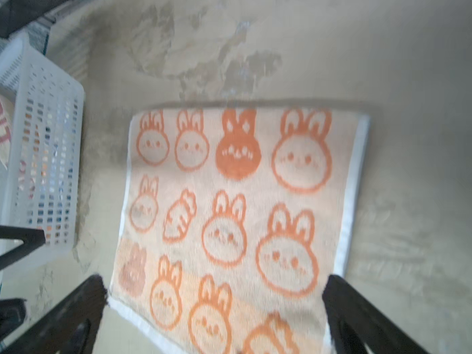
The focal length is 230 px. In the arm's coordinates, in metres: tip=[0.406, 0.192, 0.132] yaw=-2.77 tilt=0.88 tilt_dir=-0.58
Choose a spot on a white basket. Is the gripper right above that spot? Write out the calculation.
White basket: at (26, 195)
Spot straight below the gripper: (292, 253)
Gap right in the picture ≈ -0.330 m
Gap up in the picture ≈ 0.054 m
Picture right, in the arm's axes = (cos(yaw), sin(yaw)) = (cos(-2.77), sin(-2.77)) = (-0.932, -0.363)
Picture up, in the arm's axes = (-sin(yaw), cos(yaw)) = (0.363, -0.932)
Move = gap right × picture right + gap up × picture up = -0.330 × (-0.932, -0.363) + 0.054 × (0.363, -0.932) = (0.327, 0.069) m
New position = tip + move = (0.406, 0.192) + (0.327, 0.069) = (0.733, 0.261) m
Distance to move = √(0.327² + 0.069²) = 0.334 m
Lined up (within 0.02 m)? 0.334 ≥ 0.02, so no
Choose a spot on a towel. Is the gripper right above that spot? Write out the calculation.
Towel: at (241, 182)
Spot straight below the gripper: (292, 253)
Gap right in the picture ≈ -0.043 m
Gap up in the picture ≈ 0.058 m
Picture right, in the arm's axes = (cos(yaw), sin(yaw)) = (cos(-2.77), sin(-2.77)) = (-0.932, -0.363)
Picture up, in the arm's axes = (-sin(yaw), cos(yaw)) = (0.363, -0.932)
Move = gap right × picture right + gap up × picture up = -0.043 × (-0.932, -0.363) + 0.058 × (0.363, -0.932) = (0.061, -0.038) m
New position = tip + move = (0.406, 0.192) + (0.061, -0.038) = (0.467, 0.154) m
Distance to move = √(0.061² + (-0.038)²) = 0.072 m
Lined up (within 0.02 m)? 0.072 ≥ 0.02, so no
